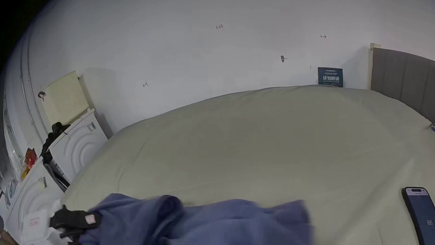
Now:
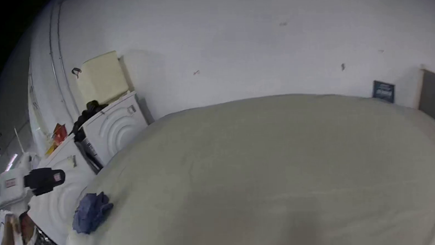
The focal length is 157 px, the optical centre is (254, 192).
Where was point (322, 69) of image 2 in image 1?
[261, 64]
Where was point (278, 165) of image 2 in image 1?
[178, 165]
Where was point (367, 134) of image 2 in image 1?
[286, 119]
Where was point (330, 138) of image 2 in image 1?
[239, 131]
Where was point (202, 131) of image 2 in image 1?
[140, 142]
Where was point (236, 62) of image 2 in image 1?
[179, 70]
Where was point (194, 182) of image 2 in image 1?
[118, 191]
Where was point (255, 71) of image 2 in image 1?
[197, 76]
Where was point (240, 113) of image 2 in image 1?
[176, 119]
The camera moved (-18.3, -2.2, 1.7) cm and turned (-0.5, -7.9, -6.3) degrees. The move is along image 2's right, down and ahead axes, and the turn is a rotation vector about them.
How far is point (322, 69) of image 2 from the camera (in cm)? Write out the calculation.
In image 1: (261, 64)
Lens distortion: too large to triangulate
Estimated depth ≈ 71.0 cm
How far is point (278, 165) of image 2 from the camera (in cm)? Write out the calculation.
In image 1: (178, 165)
Lens distortion: too large to triangulate
Estimated depth ≈ 35.4 cm
